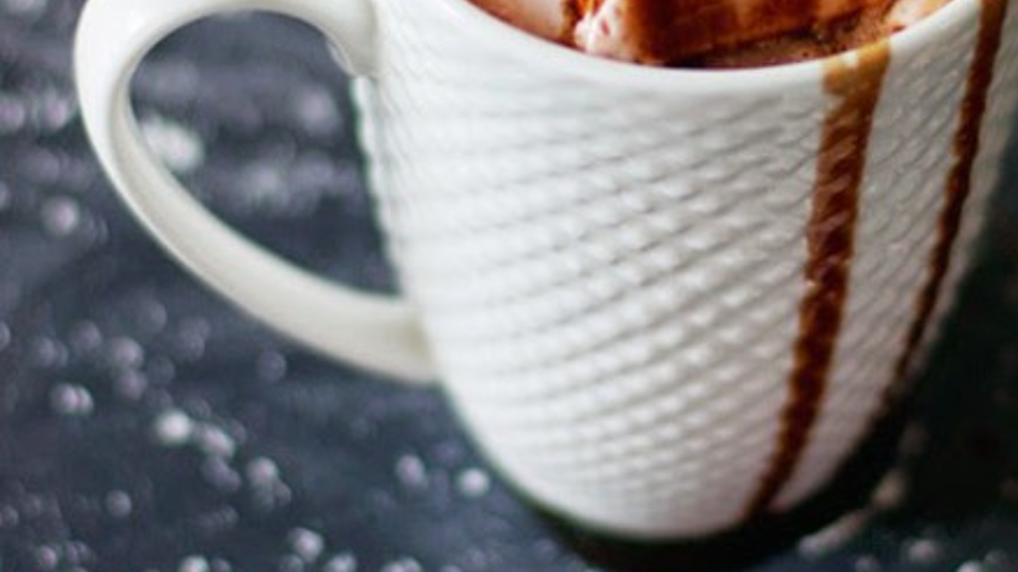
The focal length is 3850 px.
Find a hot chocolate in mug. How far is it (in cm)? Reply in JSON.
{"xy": [607, 189], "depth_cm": 42.1}
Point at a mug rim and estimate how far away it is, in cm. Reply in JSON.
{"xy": [589, 66], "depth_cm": 40.9}
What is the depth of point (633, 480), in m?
0.465
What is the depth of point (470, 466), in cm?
49.1
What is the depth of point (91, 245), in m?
0.513
